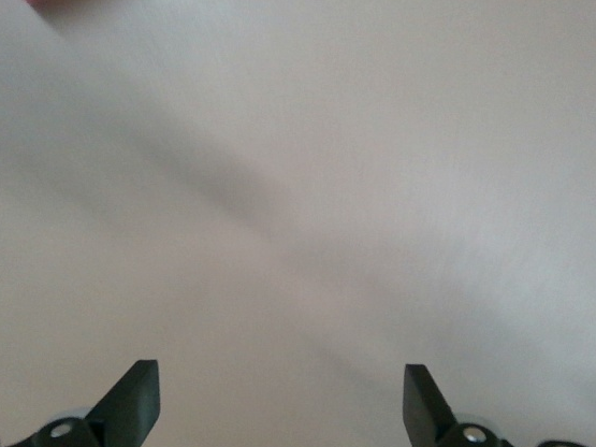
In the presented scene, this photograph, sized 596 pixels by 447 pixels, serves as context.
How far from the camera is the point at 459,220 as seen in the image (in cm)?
29.6

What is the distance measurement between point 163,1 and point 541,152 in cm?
27.3

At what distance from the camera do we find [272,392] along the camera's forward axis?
325mm

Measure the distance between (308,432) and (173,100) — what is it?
0.272 m

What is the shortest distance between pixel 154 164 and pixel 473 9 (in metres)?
0.236

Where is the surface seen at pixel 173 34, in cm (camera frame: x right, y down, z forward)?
(-8.1, -12.3, 27.2)

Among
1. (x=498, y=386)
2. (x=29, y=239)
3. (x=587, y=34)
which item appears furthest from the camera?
(x=498, y=386)

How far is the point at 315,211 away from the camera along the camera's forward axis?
29.5 cm

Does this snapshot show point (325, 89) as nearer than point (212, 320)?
Yes

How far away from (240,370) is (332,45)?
245 mm

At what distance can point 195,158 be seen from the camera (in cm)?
28.9

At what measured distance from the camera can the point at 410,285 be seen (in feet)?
1.004

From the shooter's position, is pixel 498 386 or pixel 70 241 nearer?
pixel 70 241

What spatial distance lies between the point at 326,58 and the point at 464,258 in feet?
0.562

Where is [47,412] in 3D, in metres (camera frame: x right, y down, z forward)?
(-0.198, 0.149, 0.330)

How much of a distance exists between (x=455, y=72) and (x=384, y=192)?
93 mm

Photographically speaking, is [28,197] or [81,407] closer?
[28,197]

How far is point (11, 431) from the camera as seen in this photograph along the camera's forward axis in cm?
33.4

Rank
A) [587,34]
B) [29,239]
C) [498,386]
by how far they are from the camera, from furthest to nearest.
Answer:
[498,386], [29,239], [587,34]

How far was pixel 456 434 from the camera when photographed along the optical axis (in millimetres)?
104

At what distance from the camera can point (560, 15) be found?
0.878 feet

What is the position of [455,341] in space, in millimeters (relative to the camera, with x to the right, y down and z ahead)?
(121, 90, 315)

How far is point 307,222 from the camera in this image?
297 millimetres
